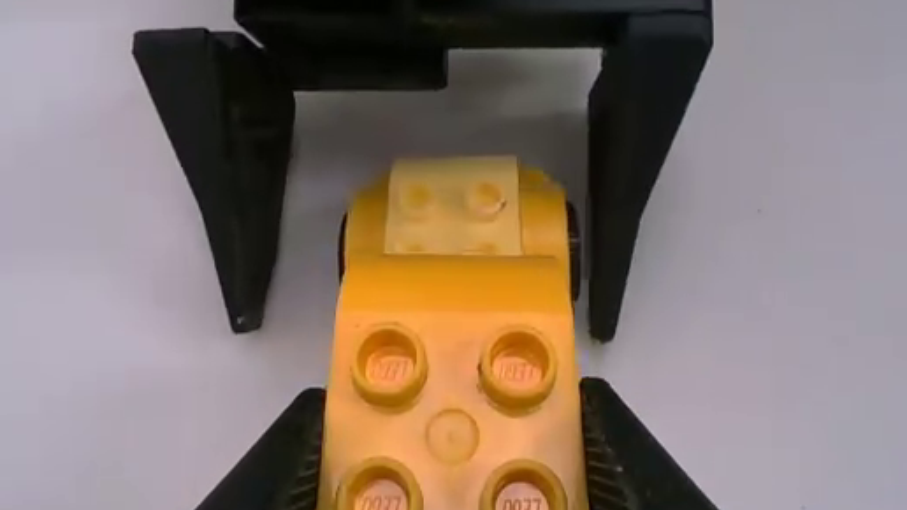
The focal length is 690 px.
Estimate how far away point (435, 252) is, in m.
0.16
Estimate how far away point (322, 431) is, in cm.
8.2
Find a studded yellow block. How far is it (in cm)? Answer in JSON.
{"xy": [452, 461], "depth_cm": 8.2}
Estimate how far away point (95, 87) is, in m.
0.25
